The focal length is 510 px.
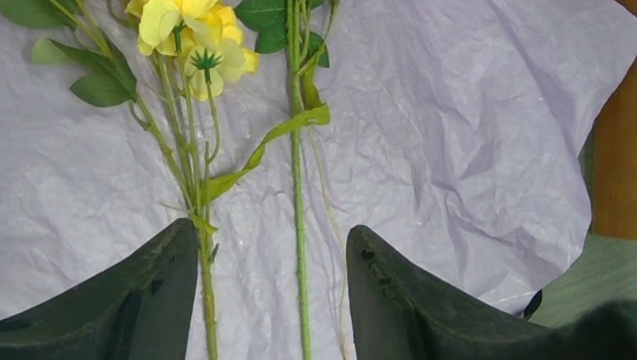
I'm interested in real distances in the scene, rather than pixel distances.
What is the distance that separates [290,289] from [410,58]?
0.701ft

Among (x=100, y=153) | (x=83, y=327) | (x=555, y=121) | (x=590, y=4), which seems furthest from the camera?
(x=590, y=4)

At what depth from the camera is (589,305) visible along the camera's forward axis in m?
0.56

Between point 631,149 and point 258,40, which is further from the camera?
point 631,149

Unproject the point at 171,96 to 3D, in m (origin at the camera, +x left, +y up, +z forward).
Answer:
(0.102, 0.058, 0.342)

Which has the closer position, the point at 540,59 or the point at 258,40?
the point at 258,40

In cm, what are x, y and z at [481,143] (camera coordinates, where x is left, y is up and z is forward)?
(-13.8, 3.1, 44.5)

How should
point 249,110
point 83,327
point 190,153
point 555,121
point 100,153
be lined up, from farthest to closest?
1. point 555,121
2. point 249,110
3. point 190,153
4. point 100,153
5. point 83,327

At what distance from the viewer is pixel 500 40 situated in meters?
0.46

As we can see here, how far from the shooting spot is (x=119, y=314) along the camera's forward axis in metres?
0.08

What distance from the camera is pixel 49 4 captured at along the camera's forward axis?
30.4cm

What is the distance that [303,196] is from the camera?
39.7 cm

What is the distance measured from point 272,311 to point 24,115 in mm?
222

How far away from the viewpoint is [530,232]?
17.65 inches

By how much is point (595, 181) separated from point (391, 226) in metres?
0.27

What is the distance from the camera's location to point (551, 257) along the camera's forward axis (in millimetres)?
450

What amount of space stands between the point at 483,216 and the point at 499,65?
13.3 centimetres

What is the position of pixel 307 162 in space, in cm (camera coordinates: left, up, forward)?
(0.9, 1.4, 39.8)

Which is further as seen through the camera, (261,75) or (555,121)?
(555,121)

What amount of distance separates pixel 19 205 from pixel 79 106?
73mm

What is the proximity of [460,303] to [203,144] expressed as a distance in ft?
0.97

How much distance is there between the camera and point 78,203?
1.025 ft

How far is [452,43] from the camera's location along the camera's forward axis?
1.456ft
